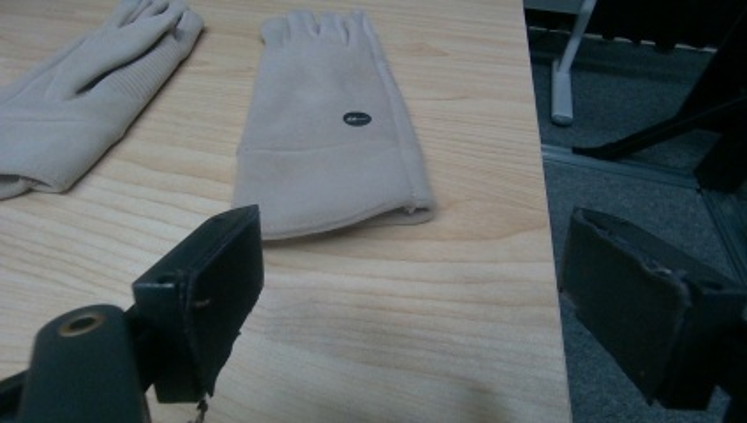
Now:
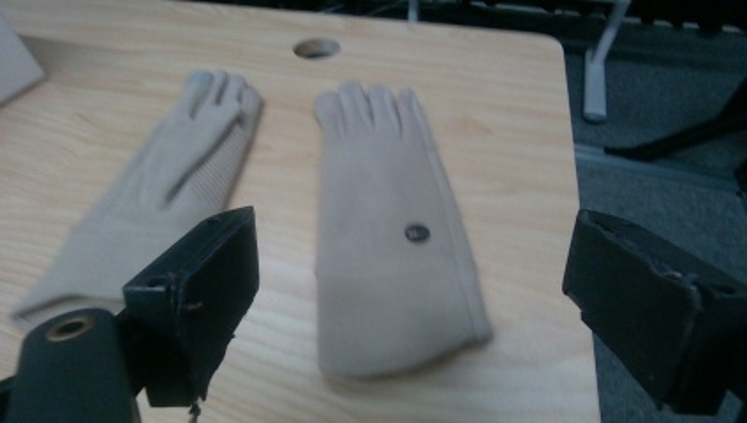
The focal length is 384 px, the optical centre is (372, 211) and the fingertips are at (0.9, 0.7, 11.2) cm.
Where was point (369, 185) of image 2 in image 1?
[308, 81]
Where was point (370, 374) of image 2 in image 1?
[286, 234]
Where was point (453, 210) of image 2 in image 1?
[400, 105]
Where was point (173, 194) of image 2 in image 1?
[86, 89]
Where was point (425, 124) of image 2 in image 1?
[375, 39]
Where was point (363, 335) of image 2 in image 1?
[284, 204]
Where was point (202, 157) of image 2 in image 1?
[126, 60]
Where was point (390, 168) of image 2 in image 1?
[332, 67]
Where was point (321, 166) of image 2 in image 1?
[258, 71]
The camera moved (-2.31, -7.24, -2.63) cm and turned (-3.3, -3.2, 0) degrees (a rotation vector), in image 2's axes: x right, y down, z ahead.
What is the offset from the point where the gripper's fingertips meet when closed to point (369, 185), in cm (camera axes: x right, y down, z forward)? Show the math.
In image 1: (308, 81)
Lens distortion: small
Without the rotation = (308, 81) rotated by (3.3, 3.2, 0) degrees = (329, 57)
Parallax in y = 57 - 185 = -128 px
Pixels from centre = 57 - 211 = -154 px
Depth = (focal length * move down - pixels from centre * move ahead) / parallax = (384 * (-7.24) - (-154) * (-2.63)) / (-128) = (-2780.16 - 405.02) / (-128) = -3185.18 / (-128) = 24.9 cm
Right of the camera = (x - centre x) * depth / focal length = (369 - 372) * 24.9 / 384 = -0.2 cm
Down from the camera = (y - centre y) * depth / focal length = (185 - 211) * 24.9 / 384 = -1.7 cm
From the fingertips = (right, down, depth) - fingertips = (-0.2, -1.7, 24.9) - (0.9, 0.7, 11.2) = (-1.1, -2.4, 13.7) cm
Between the fingers? no
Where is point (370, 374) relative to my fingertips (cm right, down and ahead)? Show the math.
In image 1: (286, 234)
Lens distortion: small
Without the rotation = (286, 234) rotated by (3.3, 3.2, 0) degrees = (308, 212)
Parallax in y = 212 - 374 = -162 px
Pixels from centre = 212 - 211 = 1 px
Depth = (focal length * move down - pixels from centre * move ahead) / parallax = (384 * (-7.24) - 1 * (-2.63)) / (-162) = (-2780.16 - (-2.63)) / (-162) = -2777.53 / (-162) = 17.1 cm
Right of the camera = (x - centre x) * depth / focal length = (370 - 372) * 17.1 / 384 = -0.1 cm
Down from the camera = (y - centre y) * depth / focal length = (374 - 211) * 17.1 / 384 = 7.3 cm
From the fingertips = (right, down, depth) - fingertips = (-0.1, 7.3, 17.1) - (0.9, 0.7, 11.2) = (-1.0, 6.6, 5.9) cm
Between the fingers? no
